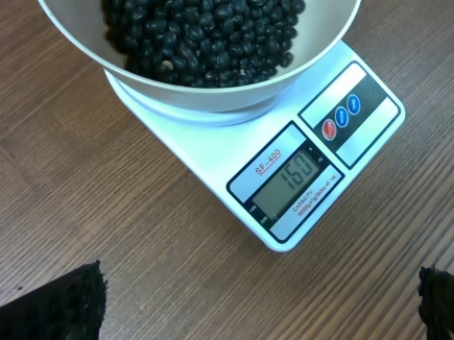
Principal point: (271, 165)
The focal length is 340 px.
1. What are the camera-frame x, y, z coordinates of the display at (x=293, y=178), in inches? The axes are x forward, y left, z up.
(9.3, -0.6, -0.4)
